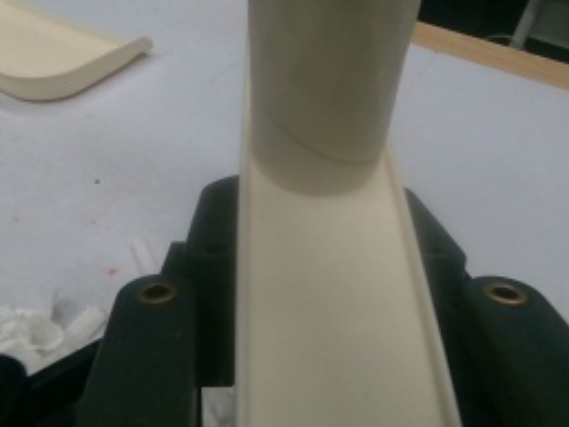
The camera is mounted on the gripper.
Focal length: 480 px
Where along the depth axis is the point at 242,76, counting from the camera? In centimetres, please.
34.3 cm.
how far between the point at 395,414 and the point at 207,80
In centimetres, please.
30.2 cm.
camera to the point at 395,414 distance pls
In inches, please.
2.6 in.
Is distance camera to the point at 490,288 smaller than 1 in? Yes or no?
No.
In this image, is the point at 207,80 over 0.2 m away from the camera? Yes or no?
Yes.
